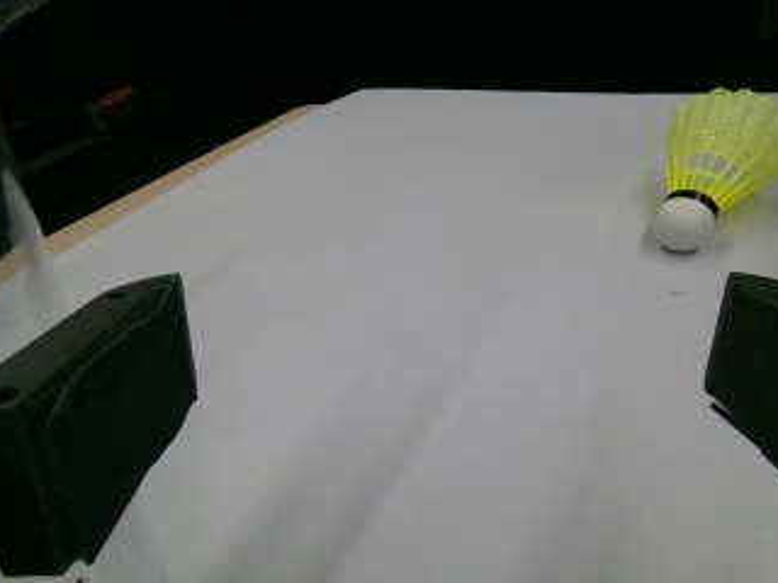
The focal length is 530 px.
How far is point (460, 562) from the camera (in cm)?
15.7
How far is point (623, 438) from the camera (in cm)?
18.4
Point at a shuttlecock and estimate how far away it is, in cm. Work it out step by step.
Pixel: (733, 139)
Edges: (667, 195), (774, 100)
Size in pixels = sqrt((774 - 667)^2 + (195 - 100)^2) = 143 px
Physical size ≈ 6.9 cm
Distance = focal length * physical size / size in pixels = 530 * 6.9 / 143 = 25.6 cm
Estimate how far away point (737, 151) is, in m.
0.260
